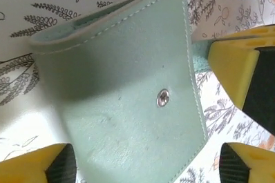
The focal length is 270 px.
Query: How far away from the viewer does the card holder at x=127, y=105 sit? Answer in a sentence.
Result: From the lens, the card holder at x=127, y=105 is about 115 mm away.
Query: Up or down from the gripper's aim in the wrist cam: how far to the card holder at x=127, y=105? Answer in a sentence.
Result: In the tool frame, the up-or-down offset from the tool line to the card holder at x=127, y=105 is 3 mm up.
